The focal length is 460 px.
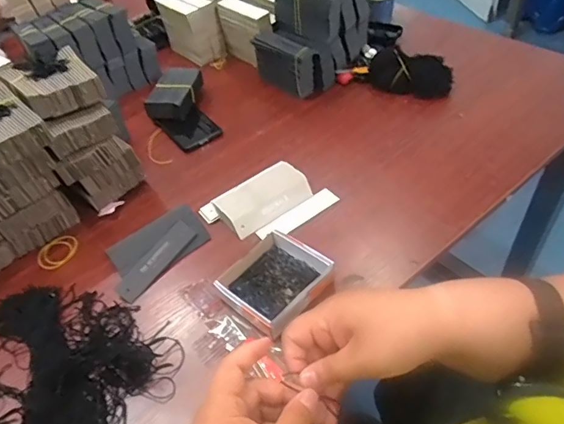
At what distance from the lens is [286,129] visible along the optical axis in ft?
2.622

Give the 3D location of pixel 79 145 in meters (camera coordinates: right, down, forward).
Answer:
(-0.276, -0.089, 0.634)

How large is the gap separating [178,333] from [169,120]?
1.434 ft

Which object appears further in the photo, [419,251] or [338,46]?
[338,46]

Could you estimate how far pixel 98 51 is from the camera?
86.8 centimetres

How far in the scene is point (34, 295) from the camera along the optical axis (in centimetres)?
60.2

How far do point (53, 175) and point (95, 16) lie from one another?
37.1 centimetres

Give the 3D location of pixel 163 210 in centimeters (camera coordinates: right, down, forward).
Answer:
(-17.9, -0.1, 69.9)

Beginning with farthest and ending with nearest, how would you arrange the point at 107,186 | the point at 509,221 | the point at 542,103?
the point at 509,221 > the point at 542,103 > the point at 107,186

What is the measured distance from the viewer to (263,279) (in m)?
0.575

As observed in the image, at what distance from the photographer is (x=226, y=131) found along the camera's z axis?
2.679ft

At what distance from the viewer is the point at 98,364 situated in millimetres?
516

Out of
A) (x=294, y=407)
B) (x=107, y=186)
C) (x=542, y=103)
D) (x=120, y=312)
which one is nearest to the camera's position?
(x=294, y=407)

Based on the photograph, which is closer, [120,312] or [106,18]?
[120,312]

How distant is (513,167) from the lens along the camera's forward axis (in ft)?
2.205

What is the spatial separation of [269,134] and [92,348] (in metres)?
0.442

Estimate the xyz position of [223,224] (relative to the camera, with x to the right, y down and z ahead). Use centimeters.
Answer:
(-8.2, 1.8, 65.5)

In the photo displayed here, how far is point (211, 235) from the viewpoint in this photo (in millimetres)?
645

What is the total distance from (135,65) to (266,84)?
264mm

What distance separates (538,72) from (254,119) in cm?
51.1

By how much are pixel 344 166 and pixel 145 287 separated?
347mm

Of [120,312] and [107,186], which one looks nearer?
[120,312]

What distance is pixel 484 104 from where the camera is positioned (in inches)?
34.09
